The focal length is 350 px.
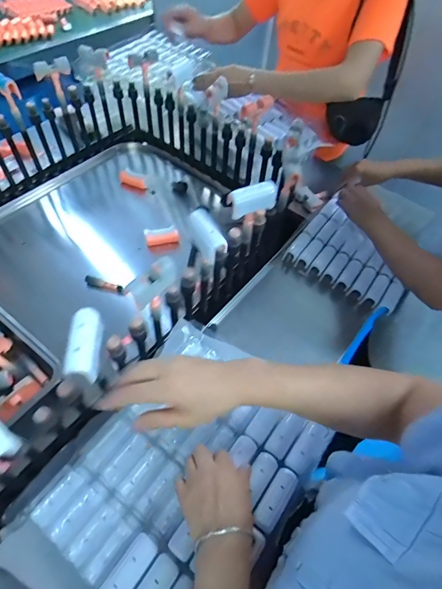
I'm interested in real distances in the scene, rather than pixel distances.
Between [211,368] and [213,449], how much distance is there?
0.578 feet

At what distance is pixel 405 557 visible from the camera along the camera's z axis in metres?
0.219

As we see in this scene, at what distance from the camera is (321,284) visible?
76.1 cm

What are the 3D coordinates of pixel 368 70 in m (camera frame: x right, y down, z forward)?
(0.343, -0.522, 0.818)

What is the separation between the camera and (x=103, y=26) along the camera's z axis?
1.840 m

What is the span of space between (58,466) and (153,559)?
0.163 m

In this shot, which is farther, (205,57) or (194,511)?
(205,57)

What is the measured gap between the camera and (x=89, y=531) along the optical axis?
42.7 centimetres

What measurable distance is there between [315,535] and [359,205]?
0.618m

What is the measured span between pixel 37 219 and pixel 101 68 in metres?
0.432

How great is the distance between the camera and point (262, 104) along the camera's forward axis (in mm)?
723

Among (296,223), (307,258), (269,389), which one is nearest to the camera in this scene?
(269,389)

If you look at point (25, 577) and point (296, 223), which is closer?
point (25, 577)

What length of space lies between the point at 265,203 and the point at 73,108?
635 millimetres

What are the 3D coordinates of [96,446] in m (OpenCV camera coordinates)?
(-0.170, 0.208, 0.480)

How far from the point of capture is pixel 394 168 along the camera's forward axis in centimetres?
82.0

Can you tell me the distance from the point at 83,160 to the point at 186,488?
889mm

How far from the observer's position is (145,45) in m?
1.098

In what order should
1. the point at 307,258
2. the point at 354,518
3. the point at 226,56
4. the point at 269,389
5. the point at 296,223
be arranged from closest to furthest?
the point at 354,518, the point at 269,389, the point at 307,258, the point at 296,223, the point at 226,56

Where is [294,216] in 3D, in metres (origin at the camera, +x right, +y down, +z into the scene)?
(0.188, -0.199, 0.895)

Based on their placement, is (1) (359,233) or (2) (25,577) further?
(1) (359,233)

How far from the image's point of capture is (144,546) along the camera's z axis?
0.398 meters

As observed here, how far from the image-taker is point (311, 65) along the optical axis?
947 millimetres
